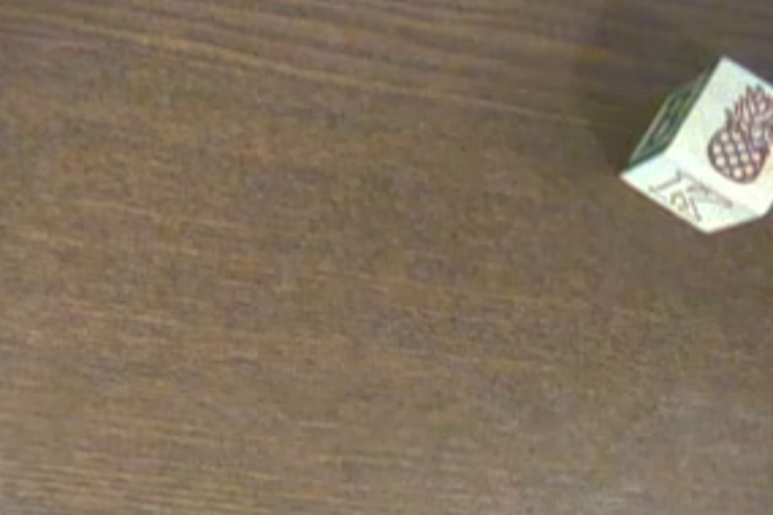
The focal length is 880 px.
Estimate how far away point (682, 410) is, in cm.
25.2
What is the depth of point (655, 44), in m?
0.256
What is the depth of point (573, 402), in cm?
25.1
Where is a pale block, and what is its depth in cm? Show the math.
Pixel: (720, 153)
Opposite edges: (679, 216), (762, 83)
Apparent size = sqrt((762 - 679)^2 + (216 - 83)^2) = 157 px
Actual size: about 3.9 cm
Depth = focal length * actual size / apparent size = 880 * 3.9 / 157 = 21.9 cm
